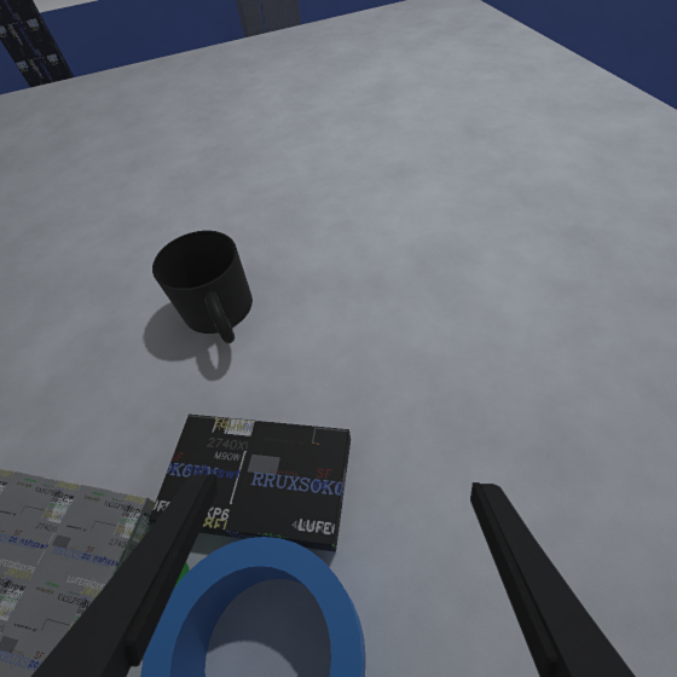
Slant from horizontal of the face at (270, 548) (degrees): 0
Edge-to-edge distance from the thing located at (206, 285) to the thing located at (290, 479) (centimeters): 6.0
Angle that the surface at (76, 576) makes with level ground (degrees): 0
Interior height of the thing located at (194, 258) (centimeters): 5.5
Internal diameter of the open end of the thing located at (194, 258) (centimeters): 6.7
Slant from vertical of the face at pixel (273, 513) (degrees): 90
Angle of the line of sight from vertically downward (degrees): 37
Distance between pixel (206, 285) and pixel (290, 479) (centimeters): 16.0
